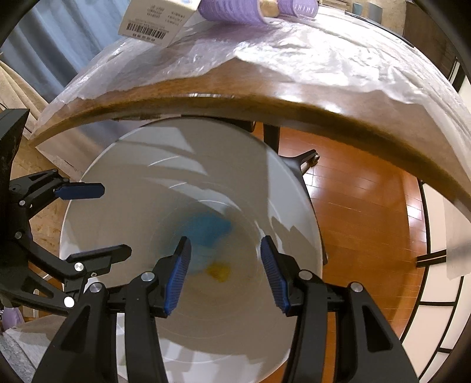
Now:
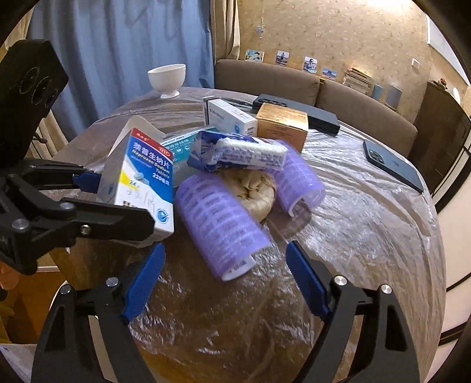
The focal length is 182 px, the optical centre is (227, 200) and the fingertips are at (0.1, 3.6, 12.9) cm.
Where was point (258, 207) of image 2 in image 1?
[268, 1]
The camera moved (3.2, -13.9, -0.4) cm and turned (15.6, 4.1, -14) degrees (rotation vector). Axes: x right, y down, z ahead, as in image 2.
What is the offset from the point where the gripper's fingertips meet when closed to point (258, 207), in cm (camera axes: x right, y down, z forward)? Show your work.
In image 1: (268, 1)
Lens distortion: too large to triangulate
Depth by eye ≈ 13.7 cm
Right of the camera = (x - centre x) · depth / focal length = (258 - 227) · 13.7 / 182 = 2.3 cm
Down from the camera = (y - centre y) · depth / focal length = (207 - 200) · 13.7 / 182 = 0.5 cm
Offset = (right, down, depth) - fingertips = (2.3, 0.5, 13.7) - (0.1, 3.6, 12.9) = (2.2, -3.1, 0.8) cm
Would the fingertips close on that exact spot? no
